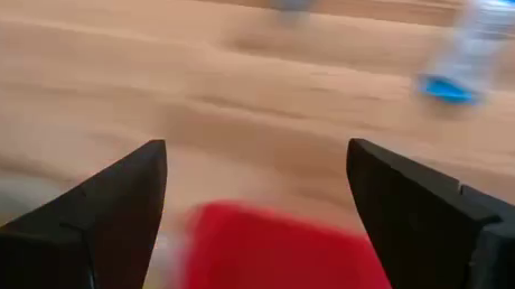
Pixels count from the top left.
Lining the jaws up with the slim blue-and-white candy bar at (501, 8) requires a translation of 19.2 centimetres right and 2.0 centimetres up.
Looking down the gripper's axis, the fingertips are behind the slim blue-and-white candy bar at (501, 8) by 17.6 centimetres.
